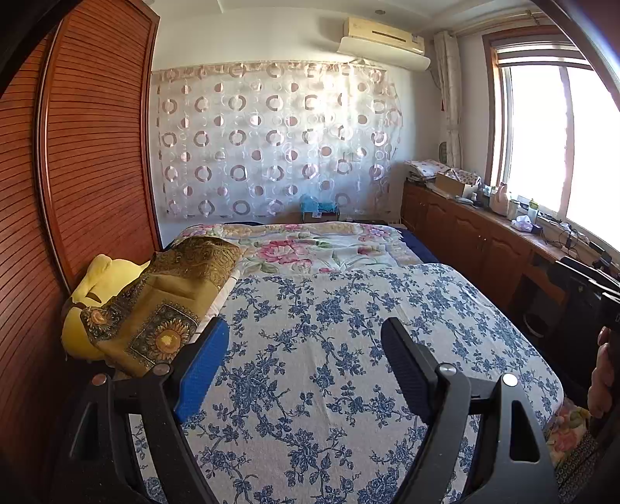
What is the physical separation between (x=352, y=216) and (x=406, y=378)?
6.654 feet

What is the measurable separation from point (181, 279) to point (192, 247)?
0.080m

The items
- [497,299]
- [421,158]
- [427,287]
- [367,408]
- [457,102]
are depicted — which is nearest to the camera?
[367,408]

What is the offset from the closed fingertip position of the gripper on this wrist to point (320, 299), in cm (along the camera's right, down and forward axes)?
(2.6, 2.9, 25.5)

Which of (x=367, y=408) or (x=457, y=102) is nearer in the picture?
(x=367, y=408)

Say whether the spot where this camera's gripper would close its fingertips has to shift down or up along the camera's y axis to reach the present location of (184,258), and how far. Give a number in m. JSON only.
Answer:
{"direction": "up", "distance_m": 0.038}

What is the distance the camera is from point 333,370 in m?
0.261

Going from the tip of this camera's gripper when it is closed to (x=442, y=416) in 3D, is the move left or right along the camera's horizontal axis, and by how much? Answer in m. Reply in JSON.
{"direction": "right", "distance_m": 0.039}

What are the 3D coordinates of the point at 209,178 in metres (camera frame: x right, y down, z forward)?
(-0.762, -0.657, 1.737)

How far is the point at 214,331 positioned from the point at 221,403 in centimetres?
17.7

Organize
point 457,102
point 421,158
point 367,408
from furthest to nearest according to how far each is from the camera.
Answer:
point 421,158, point 457,102, point 367,408

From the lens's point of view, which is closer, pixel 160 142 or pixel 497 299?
pixel 497 299

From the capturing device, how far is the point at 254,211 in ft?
6.320

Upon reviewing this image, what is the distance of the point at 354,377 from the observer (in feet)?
0.824

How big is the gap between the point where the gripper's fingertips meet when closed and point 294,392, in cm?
15.1

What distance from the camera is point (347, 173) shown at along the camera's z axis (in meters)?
1.874

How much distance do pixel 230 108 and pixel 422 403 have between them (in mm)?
1975

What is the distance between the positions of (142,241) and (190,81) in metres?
1.384

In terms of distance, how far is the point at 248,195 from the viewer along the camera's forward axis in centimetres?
185.9

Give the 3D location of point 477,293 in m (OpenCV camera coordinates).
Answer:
(0.356, 0.069, 0.393)

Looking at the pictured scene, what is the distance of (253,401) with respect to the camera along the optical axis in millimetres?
219

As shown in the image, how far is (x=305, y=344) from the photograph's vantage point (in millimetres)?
299

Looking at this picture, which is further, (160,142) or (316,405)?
(160,142)

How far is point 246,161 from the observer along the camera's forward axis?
1.731 m

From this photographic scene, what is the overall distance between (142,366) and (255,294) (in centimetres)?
22.3

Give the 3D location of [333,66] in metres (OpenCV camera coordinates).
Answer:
(0.233, -1.535, 1.431)

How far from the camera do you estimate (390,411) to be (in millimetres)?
206
